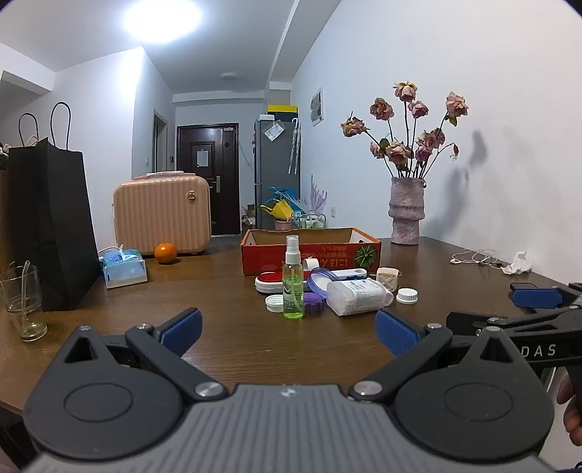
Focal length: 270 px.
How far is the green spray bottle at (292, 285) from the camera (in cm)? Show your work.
Real size ≈ 13.0 cm
Opposite edges: (292, 235), (293, 319)
Apparent size = √((293 - 292)² + (319 - 235)²) = 84 px
Depth = focal length × real size / apparent size = 270 × 13.0 / 84 = 41.8 cm
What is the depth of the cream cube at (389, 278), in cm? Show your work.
Real size ≈ 4.6 cm
Opposite edges: (375, 277), (398, 280)
Apparent size = √((398 - 375)² + (280 - 277)²) = 23 px
Depth = focal length × real size / apparent size = 270 × 4.6 / 23 = 54.0 cm
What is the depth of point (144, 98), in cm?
267.3
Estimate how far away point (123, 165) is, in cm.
248.8
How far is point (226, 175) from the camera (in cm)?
486.9
